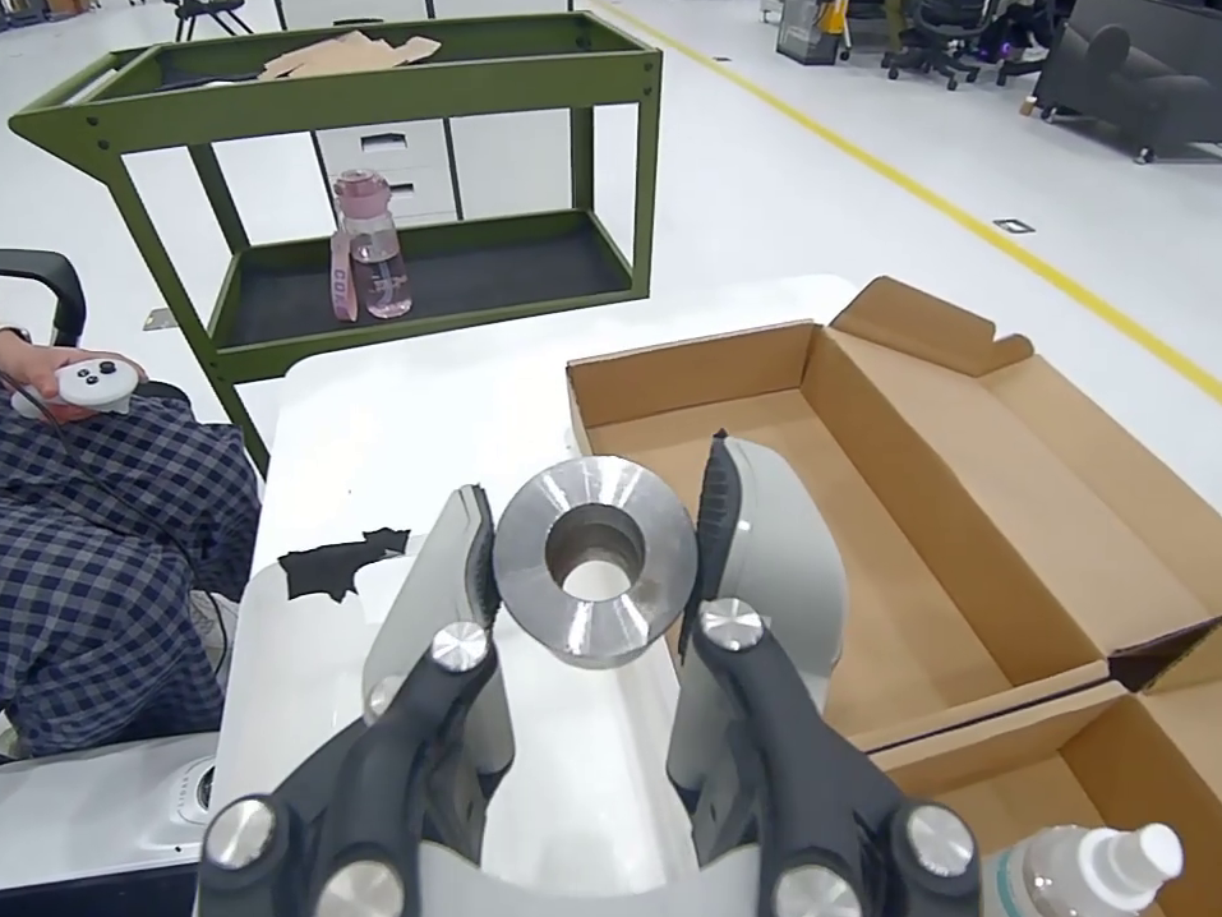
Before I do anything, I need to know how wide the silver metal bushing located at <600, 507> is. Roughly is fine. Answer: 4 cm
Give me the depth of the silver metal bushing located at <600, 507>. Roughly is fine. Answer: 12 cm
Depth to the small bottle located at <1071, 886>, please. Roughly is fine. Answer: 19 cm
